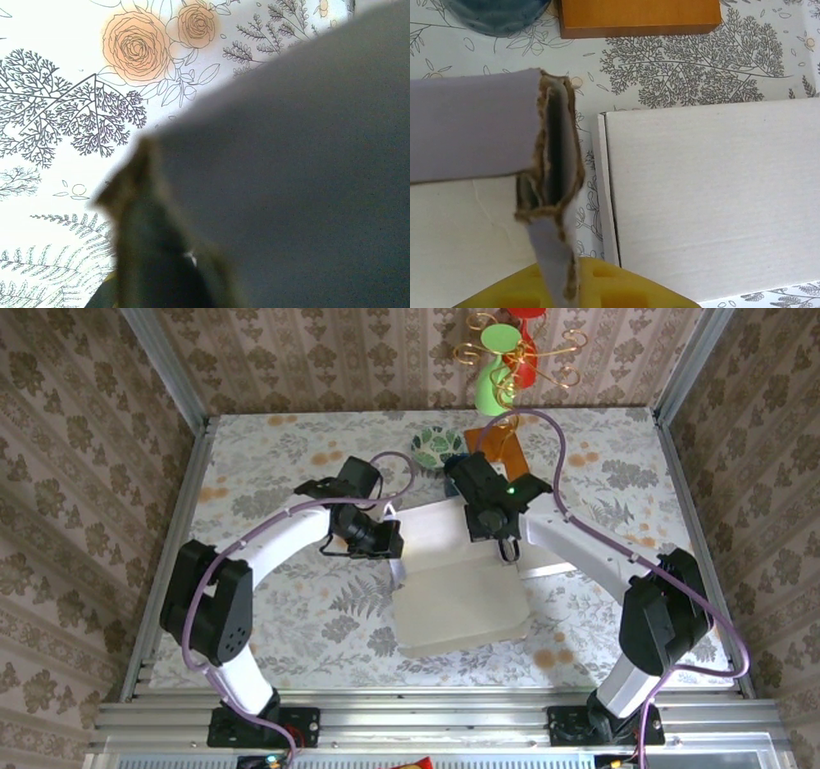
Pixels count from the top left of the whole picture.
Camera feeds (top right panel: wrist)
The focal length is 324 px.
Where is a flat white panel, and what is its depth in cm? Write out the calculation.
Position in the image: (714, 195)
Opposite edges: (710, 106), (723, 296)
Span in the image = √((723 − 710)² + (296 − 106)²) = 190 px
True span ≈ 12.7 cm
Distance from the camera = focal length × true span ÷ span in the image = 324 × 12.7 ÷ 190 = 21.7 cm
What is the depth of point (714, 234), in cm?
21.2
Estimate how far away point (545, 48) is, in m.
0.236
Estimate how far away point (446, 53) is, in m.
0.225
